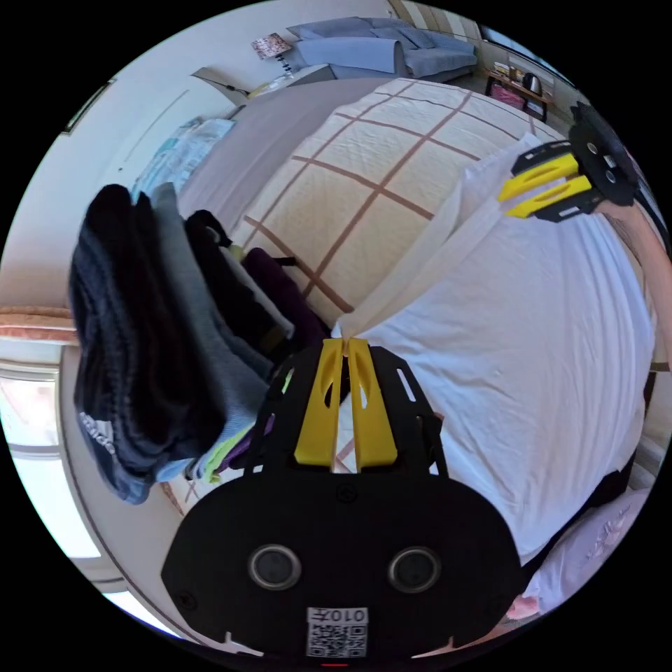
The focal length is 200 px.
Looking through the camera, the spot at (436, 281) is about 19.3 cm away.
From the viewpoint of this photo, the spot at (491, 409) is 15.2 cm away.
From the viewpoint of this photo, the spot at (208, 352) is 8.8 cm away.
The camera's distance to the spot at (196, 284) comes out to 9.8 cm.
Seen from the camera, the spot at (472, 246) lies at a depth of 17.3 cm.
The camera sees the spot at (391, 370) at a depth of 9.5 cm.
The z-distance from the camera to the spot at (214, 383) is 8.8 cm.
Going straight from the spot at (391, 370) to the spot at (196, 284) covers 12.3 cm.
